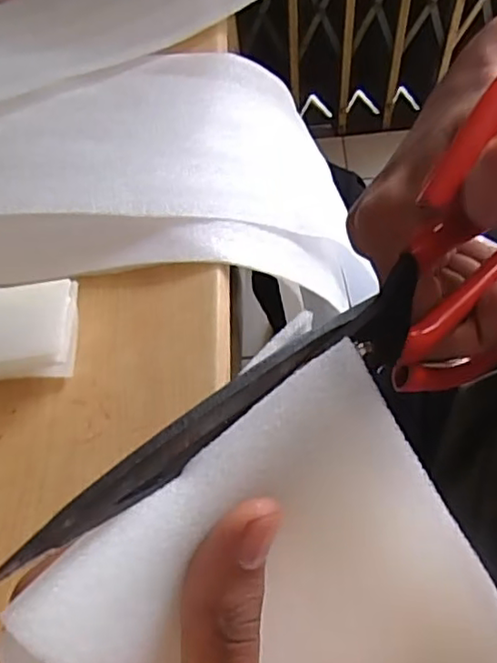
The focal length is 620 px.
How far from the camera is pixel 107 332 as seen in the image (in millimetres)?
384

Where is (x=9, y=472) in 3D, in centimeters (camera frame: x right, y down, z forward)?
(-13.0, 7.6, 35.0)

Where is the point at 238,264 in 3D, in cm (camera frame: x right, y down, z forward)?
(-0.6, -4.4, 40.3)

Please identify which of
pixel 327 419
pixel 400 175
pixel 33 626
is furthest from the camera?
pixel 400 175

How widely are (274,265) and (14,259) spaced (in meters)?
0.165

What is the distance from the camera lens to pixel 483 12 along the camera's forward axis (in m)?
1.129

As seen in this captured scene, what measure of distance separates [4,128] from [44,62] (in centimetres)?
6.9

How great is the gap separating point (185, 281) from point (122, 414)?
0.299 ft

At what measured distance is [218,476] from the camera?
0.485 feet

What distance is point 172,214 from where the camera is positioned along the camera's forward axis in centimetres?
39.5

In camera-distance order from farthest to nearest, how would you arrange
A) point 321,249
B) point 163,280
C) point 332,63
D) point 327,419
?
1. point 332,63
2. point 321,249
3. point 163,280
4. point 327,419

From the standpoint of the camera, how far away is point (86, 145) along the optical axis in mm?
401

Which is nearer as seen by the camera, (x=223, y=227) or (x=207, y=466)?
(x=207, y=466)

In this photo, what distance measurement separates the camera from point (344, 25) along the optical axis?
1148 mm

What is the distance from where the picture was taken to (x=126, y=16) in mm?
471

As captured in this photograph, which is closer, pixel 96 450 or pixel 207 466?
pixel 207 466

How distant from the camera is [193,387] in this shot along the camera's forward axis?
14.28 inches

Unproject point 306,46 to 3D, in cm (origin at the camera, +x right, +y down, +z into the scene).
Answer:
(11.6, -56.4, 120.4)

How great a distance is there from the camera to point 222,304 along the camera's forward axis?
38.7cm

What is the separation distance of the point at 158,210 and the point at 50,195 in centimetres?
6.5

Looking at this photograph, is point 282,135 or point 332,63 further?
point 332,63

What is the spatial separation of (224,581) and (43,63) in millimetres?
393

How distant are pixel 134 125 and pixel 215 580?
342 mm
